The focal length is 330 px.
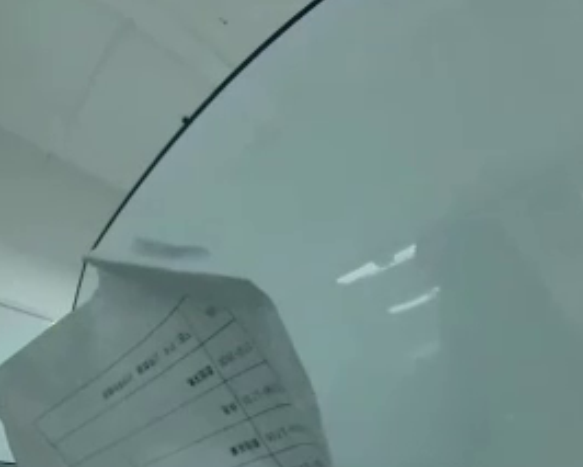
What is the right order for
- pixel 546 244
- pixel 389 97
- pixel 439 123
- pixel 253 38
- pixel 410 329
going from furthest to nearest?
pixel 253 38 → pixel 389 97 → pixel 439 123 → pixel 410 329 → pixel 546 244

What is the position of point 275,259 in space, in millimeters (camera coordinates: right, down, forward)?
(-11, 17, 222)

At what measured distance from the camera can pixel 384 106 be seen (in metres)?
0.220

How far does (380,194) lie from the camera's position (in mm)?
182

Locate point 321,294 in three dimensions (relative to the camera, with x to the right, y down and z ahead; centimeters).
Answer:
(1.6, 3.3, 17.7)

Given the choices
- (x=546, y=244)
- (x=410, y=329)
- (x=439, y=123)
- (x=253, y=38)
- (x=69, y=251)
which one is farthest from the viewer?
(x=69, y=251)

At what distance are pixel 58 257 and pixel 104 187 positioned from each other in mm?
851

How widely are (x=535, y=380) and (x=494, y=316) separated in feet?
0.094

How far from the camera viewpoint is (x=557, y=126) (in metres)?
0.125

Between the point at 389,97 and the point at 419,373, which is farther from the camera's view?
the point at 389,97

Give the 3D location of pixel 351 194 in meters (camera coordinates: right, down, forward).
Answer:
(0.035, -0.024, 0.199)

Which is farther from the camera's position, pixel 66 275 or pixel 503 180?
pixel 66 275

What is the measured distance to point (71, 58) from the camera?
2.199 m

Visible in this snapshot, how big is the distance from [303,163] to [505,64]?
0.149 m

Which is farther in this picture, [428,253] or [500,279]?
[428,253]

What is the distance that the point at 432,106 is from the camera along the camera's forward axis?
188 millimetres

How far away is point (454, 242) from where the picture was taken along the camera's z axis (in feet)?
0.445

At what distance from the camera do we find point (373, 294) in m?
0.152

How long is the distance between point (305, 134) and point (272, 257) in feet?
0.365

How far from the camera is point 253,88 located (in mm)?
437

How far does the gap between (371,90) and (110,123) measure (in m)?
3.004

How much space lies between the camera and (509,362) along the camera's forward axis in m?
0.095
